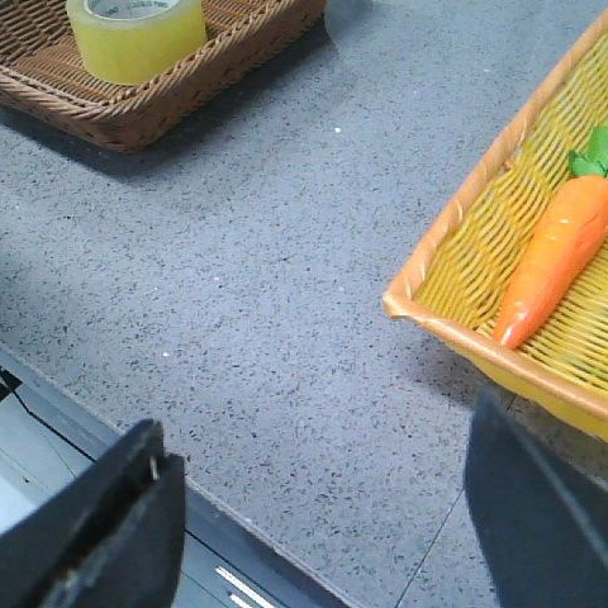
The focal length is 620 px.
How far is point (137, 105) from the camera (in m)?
0.418
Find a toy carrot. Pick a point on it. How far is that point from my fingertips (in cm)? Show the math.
Where the fingertips would meet: at (323, 460), depth ≈ 11.7 cm
Toy carrot: at (571, 231), depth ≈ 36.0 cm
Forward = object depth - fingertip depth = 36.0 - 11.7 = 24.3 cm
Right of the fingertips ≈ 14.9 cm
Down from the fingertips ≈ -6.5 cm
Total distance = √(forward² + right² + down²) = √(24.3² + 14.9² + (-6.5)²) = 29.2 cm
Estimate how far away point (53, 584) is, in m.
0.067
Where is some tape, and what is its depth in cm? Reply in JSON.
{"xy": [129, 41], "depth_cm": 49.5}
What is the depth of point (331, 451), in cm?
32.0
